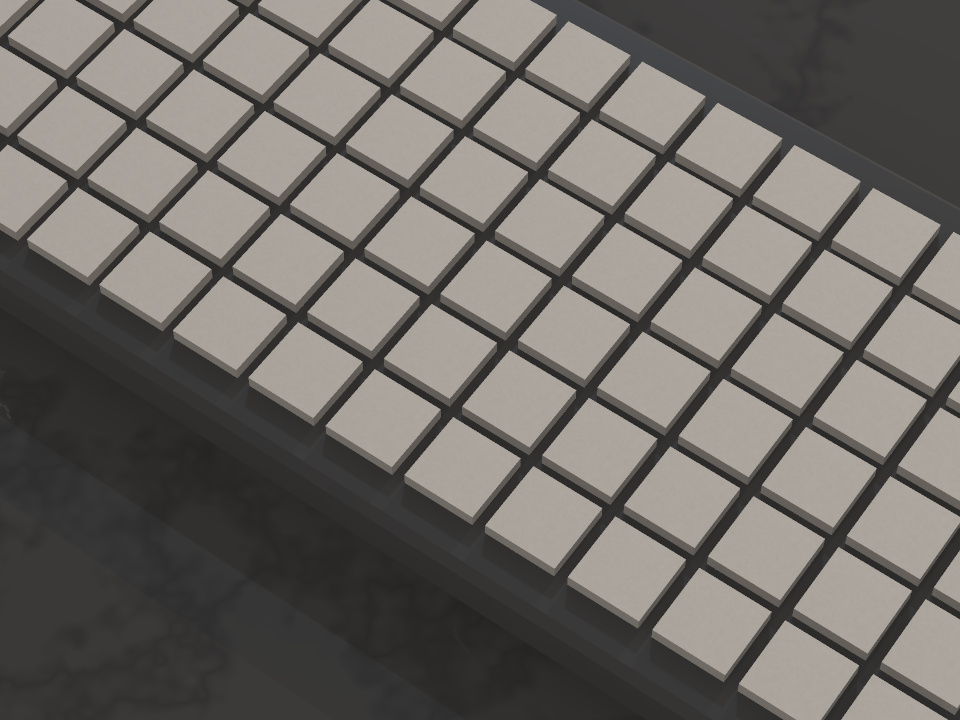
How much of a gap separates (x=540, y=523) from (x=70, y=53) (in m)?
0.151

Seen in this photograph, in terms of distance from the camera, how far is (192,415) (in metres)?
0.535

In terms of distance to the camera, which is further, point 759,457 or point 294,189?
point 294,189

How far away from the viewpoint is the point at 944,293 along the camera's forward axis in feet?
1.774

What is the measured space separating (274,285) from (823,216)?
113 mm

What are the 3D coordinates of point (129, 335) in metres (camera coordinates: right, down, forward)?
(-0.070, -0.005, 0.538)

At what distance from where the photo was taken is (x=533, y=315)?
541mm

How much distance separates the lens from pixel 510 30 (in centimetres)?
57.7

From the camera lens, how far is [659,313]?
21.17 inches

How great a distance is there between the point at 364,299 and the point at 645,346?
0.057 m

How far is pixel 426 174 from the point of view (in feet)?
1.837

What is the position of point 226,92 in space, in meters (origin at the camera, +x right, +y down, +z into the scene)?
(-0.053, -0.056, 0.568)

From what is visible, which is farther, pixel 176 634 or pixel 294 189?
pixel 294 189

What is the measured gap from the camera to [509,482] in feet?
1.707

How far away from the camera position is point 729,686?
0.497 meters

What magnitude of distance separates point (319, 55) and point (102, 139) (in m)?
0.050

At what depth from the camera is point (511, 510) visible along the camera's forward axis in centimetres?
51.3

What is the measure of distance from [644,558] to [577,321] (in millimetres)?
55

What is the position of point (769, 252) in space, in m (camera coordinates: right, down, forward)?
(0.059, -0.022, 0.546)

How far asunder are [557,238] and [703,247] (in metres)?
0.030
